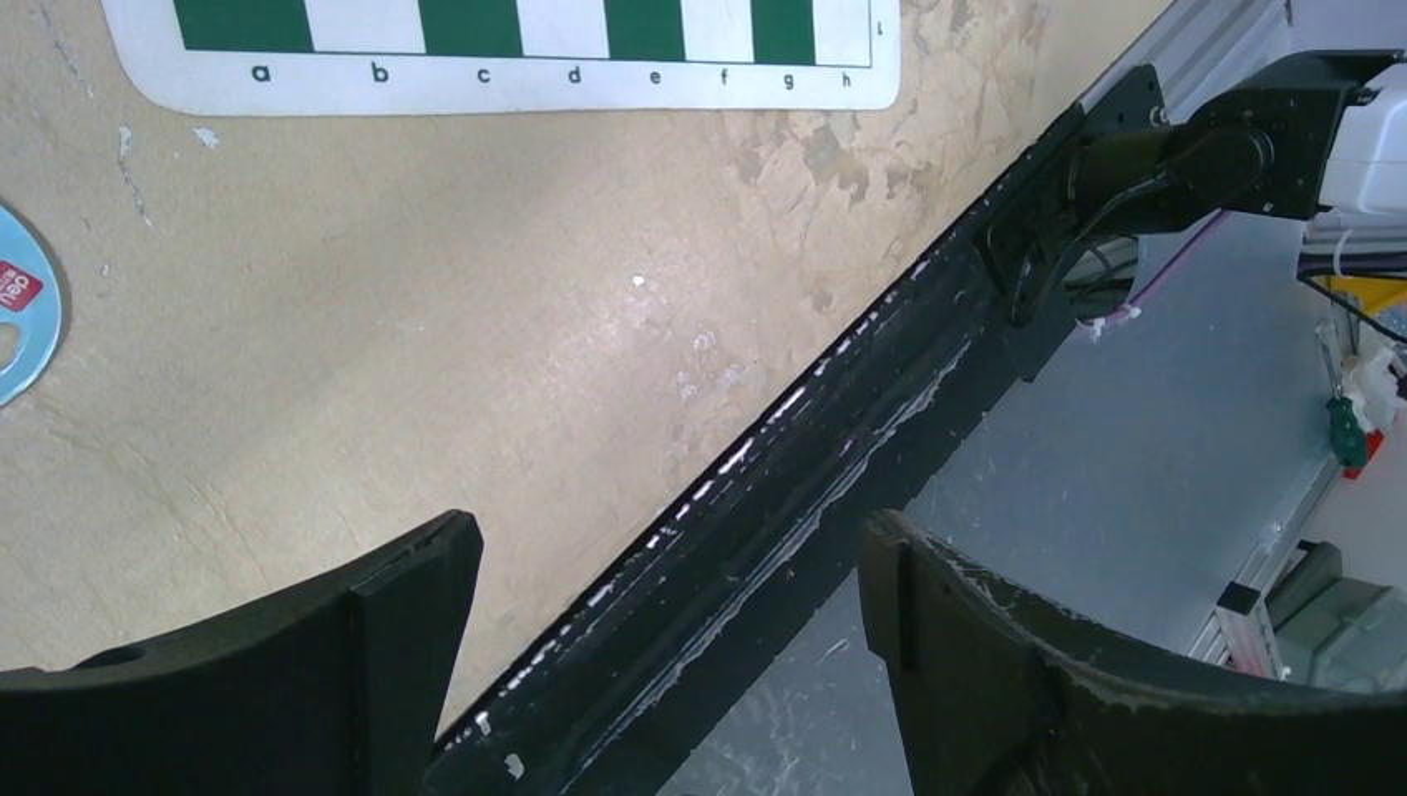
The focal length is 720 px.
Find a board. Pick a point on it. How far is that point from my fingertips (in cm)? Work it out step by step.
Where the fingertips would meet: at (676, 525), depth ≈ 14.8 cm
Board: at (221, 57), depth ≈ 23.2 cm
Forward = object depth - fingertip depth = 23.2 - 14.8 = 8.4 cm
Right of the fingertips ≈ -15.4 cm
Down from the fingertips ≈ -13.9 cm
Straight-line distance = √(forward² + right² + down²) = √(8.4² + (-15.4)² + (-13.9)²) = 22.4 cm
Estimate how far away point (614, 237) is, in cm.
31.5
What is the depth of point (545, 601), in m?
0.328
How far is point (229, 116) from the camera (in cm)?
23.6
